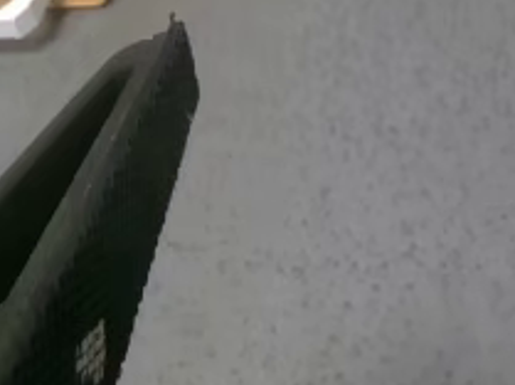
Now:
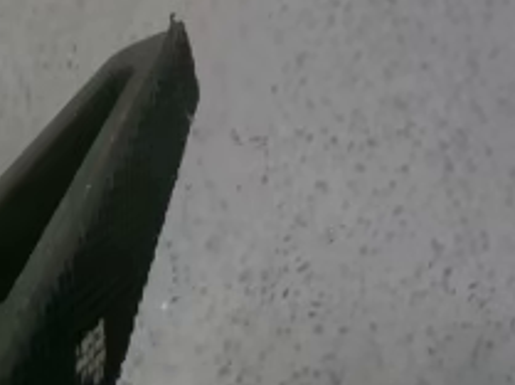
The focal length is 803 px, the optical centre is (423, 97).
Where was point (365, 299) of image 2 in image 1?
out of view
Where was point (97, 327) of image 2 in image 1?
on the gripper
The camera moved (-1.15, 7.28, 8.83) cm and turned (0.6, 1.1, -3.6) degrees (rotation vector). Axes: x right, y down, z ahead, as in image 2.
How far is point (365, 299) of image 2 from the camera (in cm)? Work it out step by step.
Match in image 1: out of view, so can't triangulate
Depth by eye ≈ 28.6 cm
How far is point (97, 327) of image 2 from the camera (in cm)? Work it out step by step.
Match in image 1: it moves with the camera, so can't triangulate
Depth by eye ≈ 9.0 cm
